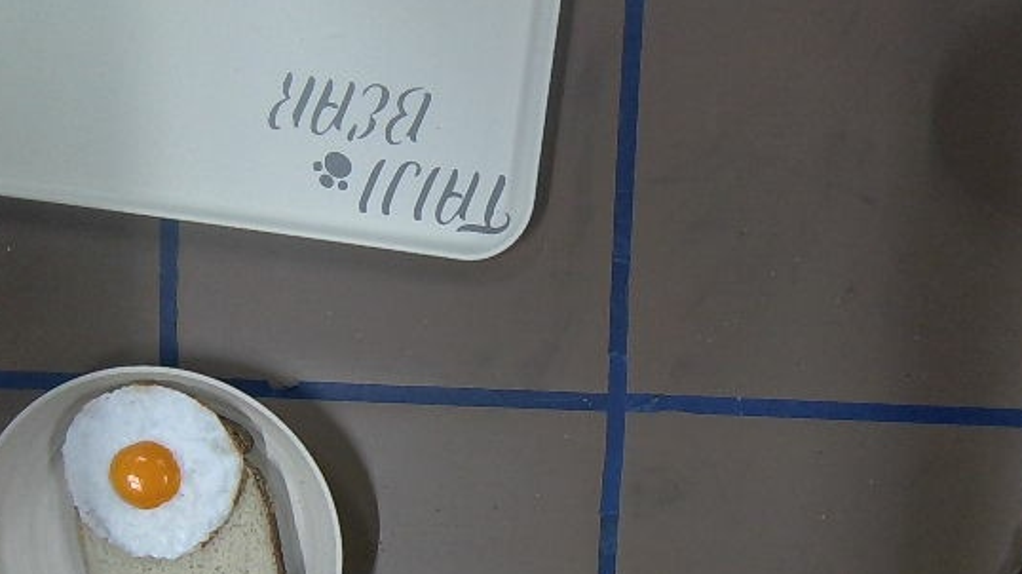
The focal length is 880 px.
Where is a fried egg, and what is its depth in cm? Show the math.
Position in the image: (152, 460)
Endpoints: (71, 424), (229, 514)
Size in the image = sqrt((229 - 71)^2 + (514 - 424)^2) = 182 px
True size ≈ 9.4 cm
Depth = focal length * true size / size in the image = 880 * 9.4 / 182 = 45.5 cm
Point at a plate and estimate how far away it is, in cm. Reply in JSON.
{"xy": [21, 540], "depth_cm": 48.2}
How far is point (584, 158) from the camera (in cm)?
47.2
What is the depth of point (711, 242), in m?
0.477
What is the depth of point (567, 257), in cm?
47.8
